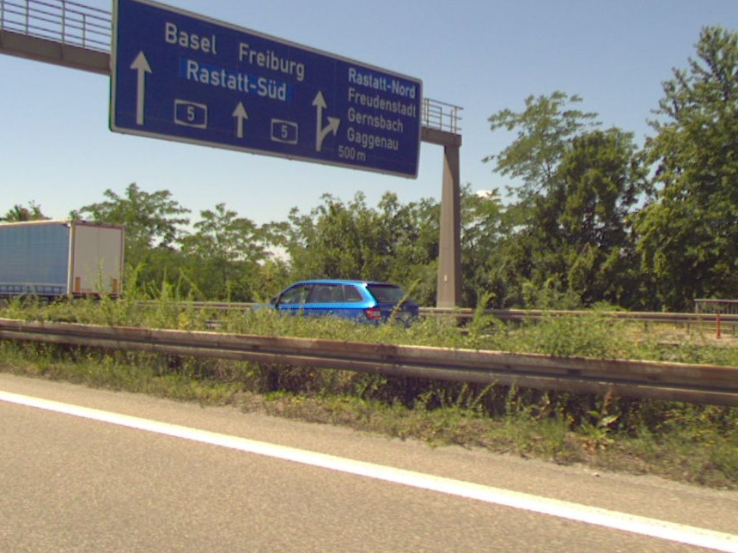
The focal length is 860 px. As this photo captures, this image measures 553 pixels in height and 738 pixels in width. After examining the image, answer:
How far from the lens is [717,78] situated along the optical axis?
28.9m

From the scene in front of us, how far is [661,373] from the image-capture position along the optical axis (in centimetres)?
678

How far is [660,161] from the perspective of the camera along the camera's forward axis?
31.9 meters

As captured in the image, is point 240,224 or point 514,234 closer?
point 514,234

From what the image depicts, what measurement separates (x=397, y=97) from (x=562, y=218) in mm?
8518

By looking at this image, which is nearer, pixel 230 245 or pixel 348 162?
pixel 348 162

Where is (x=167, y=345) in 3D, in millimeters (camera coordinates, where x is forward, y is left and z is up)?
(10715, 2514, -841)

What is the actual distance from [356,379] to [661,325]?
21.2 m

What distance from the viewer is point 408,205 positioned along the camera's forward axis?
3608cm

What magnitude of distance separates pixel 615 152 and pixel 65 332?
82.6 feet

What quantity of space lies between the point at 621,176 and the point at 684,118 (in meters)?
3.55

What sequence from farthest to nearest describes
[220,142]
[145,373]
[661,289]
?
1. [661,289]
2. [220,142]
3. [145,373]

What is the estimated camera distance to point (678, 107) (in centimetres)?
2993

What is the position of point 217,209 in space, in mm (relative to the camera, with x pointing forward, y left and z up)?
(46182, 8143, 3541)

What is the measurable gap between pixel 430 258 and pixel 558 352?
3183cm

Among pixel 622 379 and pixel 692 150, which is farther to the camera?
pixel 692 150

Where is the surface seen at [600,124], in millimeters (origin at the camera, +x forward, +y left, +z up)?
(33396, -9069, 5814)

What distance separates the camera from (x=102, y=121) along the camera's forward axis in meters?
21.8

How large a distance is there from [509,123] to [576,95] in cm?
320

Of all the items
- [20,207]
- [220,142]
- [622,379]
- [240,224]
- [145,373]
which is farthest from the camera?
[20,207]

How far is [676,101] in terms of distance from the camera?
29.6m

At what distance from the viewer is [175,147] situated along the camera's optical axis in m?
22.8

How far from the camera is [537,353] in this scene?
757cm
